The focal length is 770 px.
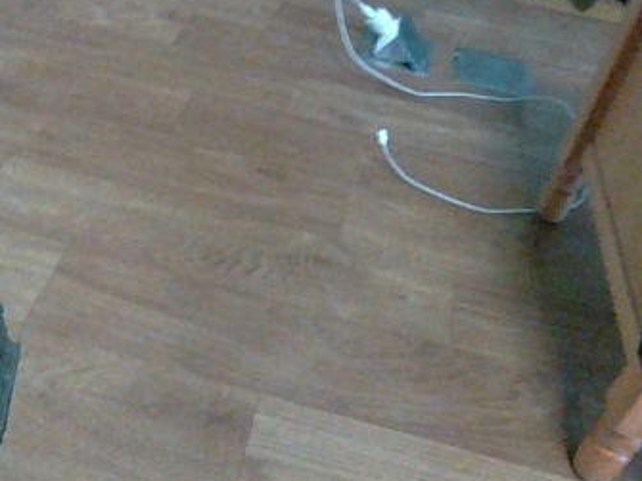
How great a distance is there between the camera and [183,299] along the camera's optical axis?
0.804 metres

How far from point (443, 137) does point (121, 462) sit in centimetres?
67.4

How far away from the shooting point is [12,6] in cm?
118.3

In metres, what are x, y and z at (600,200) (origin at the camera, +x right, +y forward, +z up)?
(0.297, 0.845, 0.044)

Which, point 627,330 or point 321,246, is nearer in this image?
point 627,330

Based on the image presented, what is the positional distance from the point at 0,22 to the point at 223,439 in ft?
2.645

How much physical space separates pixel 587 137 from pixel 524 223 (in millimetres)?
140

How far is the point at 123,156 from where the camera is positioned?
95.9 cm

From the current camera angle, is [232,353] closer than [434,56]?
Yes

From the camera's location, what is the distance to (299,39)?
1.261m

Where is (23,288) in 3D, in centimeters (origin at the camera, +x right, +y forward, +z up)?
(-30.9, 77.5, -5.0)

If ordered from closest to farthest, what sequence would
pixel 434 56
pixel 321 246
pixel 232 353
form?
pixel 232 353 → pixel 321 246 → pixel 434 56

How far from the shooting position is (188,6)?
1282 mm

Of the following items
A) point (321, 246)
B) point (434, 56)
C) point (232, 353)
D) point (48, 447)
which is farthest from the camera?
point (434, 56)

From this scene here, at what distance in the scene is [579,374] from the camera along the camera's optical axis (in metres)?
0.830

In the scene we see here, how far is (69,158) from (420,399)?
0.514m

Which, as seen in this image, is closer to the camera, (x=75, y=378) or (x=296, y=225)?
(x=75, y=378)

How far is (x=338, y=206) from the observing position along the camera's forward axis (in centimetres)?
96.6

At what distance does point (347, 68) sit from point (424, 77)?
126 millimetres

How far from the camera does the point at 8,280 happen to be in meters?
0.780

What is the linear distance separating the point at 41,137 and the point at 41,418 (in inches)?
16.78

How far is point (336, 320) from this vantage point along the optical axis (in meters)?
0.825

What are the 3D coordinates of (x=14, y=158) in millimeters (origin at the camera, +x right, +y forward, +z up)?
(-382, 918, 102)
